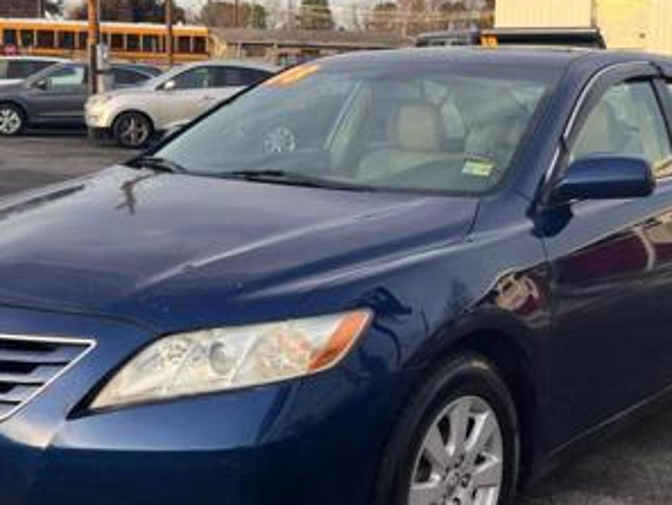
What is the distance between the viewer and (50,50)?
42.6 meters

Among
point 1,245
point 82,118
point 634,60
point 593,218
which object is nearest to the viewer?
point 1,245

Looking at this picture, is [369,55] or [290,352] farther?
[369,55]

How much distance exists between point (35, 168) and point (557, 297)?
12.9 meters

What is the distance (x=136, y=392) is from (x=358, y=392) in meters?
0.51

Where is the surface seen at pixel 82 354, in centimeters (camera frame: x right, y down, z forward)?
(-57, 23, 252)

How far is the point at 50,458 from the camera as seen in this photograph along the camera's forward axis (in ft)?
8.09

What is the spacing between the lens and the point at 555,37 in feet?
45.0

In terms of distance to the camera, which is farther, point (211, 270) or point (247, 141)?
point (247, 141)

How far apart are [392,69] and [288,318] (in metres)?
1.81

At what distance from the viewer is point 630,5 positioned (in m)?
17.9

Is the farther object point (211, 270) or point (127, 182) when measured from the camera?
point (127, 182)

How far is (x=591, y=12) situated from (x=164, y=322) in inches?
657

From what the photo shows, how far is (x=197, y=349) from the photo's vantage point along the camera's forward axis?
8.26ft

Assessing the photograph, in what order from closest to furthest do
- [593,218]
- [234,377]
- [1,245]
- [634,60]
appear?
1. [234,377]
2. [1,245]
3. [593,218]
4. [634,60]

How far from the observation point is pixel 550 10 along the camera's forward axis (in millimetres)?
18671

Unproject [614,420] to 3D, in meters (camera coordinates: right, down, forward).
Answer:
(0.92, 0.55, 3.73)

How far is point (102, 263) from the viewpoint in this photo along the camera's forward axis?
277 centimetres

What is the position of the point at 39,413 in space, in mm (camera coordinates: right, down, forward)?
(-661, 358, 2495)

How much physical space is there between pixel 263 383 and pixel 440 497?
2.35 ft

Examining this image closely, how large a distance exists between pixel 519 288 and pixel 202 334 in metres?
1.02

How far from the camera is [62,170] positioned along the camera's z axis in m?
15.0

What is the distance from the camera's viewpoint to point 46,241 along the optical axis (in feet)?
9.72
